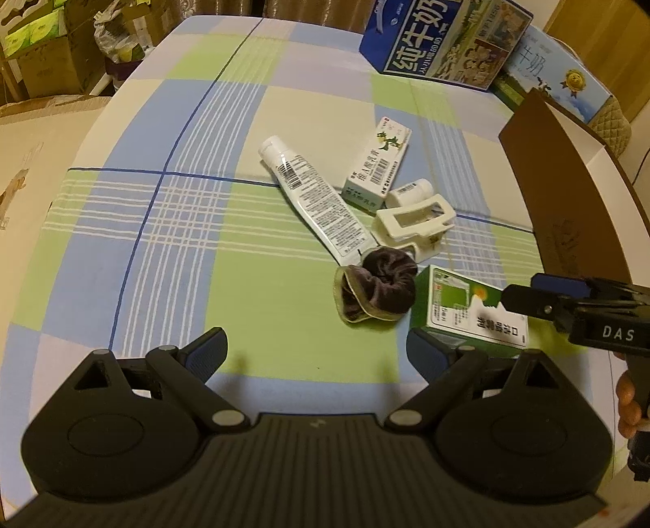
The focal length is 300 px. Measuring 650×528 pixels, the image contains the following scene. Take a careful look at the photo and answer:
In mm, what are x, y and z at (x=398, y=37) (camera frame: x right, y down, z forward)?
(122, -337, 360)

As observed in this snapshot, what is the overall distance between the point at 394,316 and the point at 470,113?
16.78 inches

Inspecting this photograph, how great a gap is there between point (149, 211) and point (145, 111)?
15.7 cm

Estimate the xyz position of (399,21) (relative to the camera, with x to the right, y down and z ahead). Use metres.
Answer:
(0.122, -0.352, 0.336)

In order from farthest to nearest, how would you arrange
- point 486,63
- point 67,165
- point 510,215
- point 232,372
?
point 67,165 → point 486,63 → point 510,215 → point 232,372

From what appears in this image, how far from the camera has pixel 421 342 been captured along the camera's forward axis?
12.2cm

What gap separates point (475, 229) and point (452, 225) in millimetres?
40

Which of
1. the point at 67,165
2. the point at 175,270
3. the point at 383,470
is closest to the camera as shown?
the point at 383,470

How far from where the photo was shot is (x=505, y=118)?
47.2 cm

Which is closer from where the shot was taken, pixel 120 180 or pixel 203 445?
pixel 203 445

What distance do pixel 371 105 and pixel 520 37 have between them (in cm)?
41.7

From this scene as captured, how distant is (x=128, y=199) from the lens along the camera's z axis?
0.786 feet

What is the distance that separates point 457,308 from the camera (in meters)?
0.220

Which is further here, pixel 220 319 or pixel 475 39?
pixel 475 39

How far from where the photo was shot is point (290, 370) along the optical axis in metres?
0.204

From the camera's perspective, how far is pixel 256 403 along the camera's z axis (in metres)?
0.188

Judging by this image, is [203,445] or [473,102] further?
[473,102]

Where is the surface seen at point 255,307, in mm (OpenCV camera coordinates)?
(-47, 36, 222)

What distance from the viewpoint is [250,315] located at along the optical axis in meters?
0.218

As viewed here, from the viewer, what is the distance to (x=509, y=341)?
216 millimetres

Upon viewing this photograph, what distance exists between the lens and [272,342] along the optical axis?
211mm

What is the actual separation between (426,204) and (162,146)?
27.4 cm

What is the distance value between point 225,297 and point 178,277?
42 millimetres
